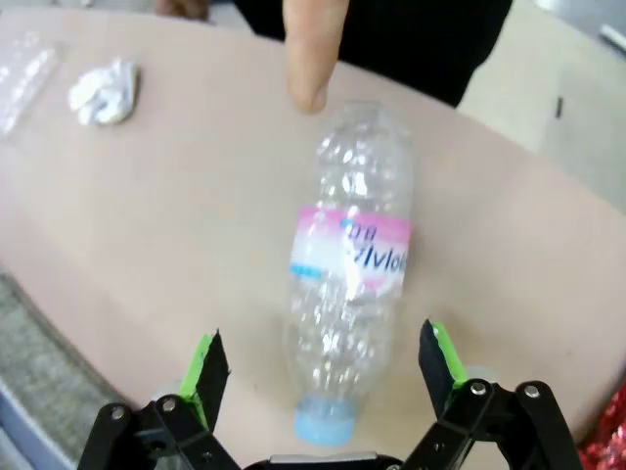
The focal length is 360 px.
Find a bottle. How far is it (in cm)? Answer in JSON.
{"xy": [350, 242], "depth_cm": 15.2}
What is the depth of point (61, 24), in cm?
29.7
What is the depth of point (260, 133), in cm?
22.1
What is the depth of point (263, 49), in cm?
22.7
